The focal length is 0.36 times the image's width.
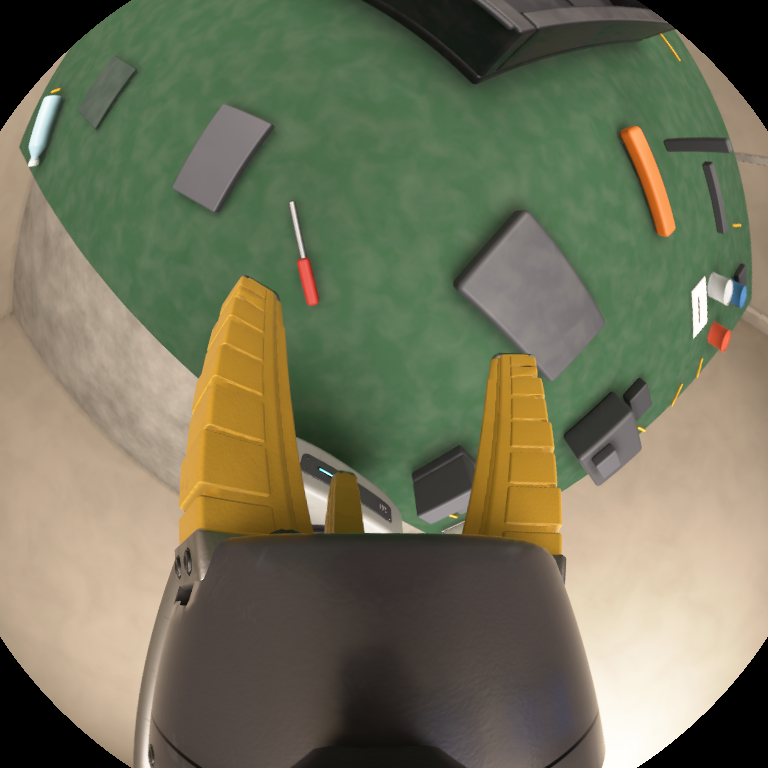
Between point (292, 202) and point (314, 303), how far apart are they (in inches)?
5.83

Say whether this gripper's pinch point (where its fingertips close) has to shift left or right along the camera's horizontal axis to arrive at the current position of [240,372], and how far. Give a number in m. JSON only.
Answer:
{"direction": "left", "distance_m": 0.029}

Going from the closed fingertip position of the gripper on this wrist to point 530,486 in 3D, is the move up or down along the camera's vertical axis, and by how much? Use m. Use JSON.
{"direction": "down", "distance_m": 0.023}

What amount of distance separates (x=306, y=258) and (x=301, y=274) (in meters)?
0.023

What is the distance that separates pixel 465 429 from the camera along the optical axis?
1.734 ft

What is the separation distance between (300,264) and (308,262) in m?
0.011

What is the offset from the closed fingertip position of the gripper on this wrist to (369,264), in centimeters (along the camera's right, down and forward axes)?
(-1.4, -17.0, 22.6)

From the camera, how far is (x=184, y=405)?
134.7cm

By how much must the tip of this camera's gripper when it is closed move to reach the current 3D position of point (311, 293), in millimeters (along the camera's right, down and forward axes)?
(-95, -130, 227)

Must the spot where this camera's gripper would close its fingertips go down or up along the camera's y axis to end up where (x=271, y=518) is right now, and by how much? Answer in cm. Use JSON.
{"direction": "down", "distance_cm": 2.1}

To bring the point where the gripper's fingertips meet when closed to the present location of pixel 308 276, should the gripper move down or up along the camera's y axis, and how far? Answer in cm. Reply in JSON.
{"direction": "up", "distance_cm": 15.1}

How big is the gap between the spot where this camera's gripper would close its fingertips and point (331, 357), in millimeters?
314

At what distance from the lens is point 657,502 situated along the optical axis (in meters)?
1.094

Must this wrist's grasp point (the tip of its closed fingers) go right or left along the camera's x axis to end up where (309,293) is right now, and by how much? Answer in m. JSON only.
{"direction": "left", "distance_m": 0.097}

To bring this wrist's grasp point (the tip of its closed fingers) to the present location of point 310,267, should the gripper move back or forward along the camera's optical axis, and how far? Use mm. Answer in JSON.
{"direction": "forward", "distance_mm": 211}

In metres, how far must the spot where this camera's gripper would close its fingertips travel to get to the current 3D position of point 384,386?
0.333

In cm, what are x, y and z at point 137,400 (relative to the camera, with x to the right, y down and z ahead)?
(-162.7, 10.9, 131.8)

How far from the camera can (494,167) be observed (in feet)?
0.929

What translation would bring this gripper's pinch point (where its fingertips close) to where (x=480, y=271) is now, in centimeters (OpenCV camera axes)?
(13.5, -15.4, 19.7)

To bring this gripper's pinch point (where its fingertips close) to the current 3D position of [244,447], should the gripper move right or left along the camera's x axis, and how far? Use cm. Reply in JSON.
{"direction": "left", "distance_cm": 2.2}
